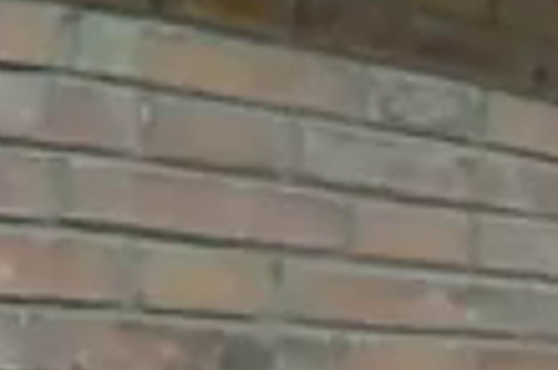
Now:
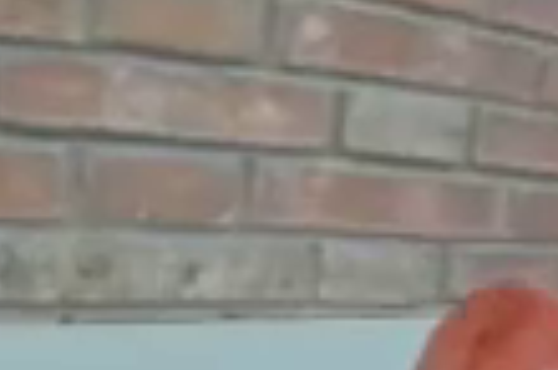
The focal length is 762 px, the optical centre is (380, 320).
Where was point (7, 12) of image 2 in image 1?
out of view
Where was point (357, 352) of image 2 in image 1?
out of view
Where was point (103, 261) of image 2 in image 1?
out of view
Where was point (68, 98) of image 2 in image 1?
out of view
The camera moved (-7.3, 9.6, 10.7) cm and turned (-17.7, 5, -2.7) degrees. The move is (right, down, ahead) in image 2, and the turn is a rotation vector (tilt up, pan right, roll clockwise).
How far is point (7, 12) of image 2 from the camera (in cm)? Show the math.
In image 1: out of view, so can't triangulate
Depth by eye ~ 43.1 cm
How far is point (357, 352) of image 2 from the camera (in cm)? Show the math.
In image 1: out of view, so can't triangulate
Depth by eye ~ 57.8 cm
